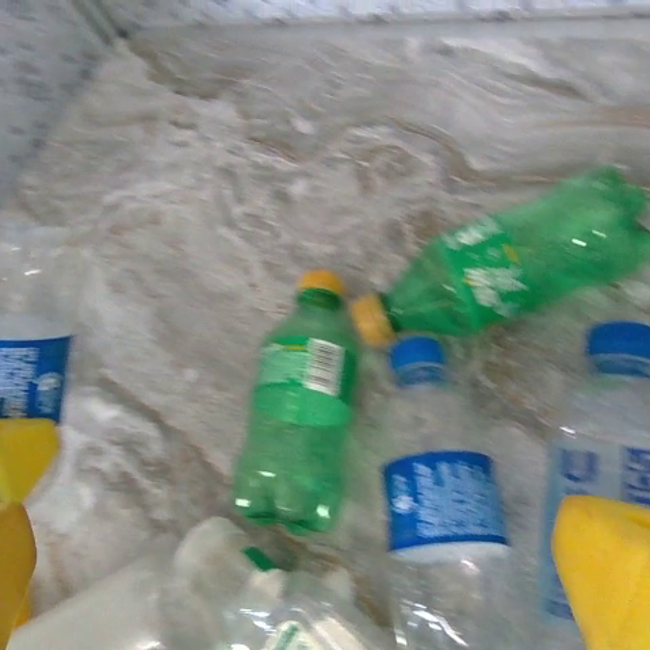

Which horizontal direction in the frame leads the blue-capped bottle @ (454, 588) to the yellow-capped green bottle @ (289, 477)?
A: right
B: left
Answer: B
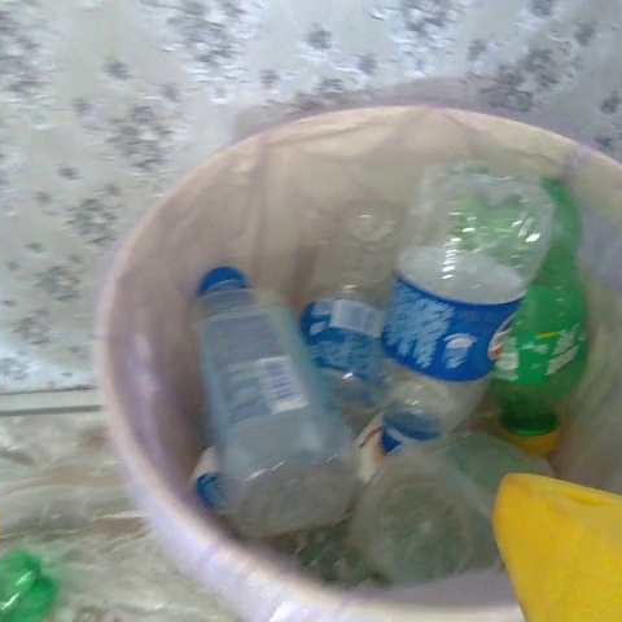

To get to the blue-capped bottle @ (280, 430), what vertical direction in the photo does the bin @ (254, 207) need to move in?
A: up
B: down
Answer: B
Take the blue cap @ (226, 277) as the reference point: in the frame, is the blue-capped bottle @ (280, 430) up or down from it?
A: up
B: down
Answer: B
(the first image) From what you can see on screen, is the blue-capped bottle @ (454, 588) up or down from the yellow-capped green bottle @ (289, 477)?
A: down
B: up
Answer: A
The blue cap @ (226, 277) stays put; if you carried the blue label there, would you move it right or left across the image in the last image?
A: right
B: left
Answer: B
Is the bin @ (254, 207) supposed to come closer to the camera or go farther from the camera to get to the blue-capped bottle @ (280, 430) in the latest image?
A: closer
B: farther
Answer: A
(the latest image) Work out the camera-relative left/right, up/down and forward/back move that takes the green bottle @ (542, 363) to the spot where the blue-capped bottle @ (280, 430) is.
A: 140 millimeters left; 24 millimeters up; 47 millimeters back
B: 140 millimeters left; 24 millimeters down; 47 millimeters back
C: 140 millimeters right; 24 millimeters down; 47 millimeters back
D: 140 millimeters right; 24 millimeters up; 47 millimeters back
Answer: B
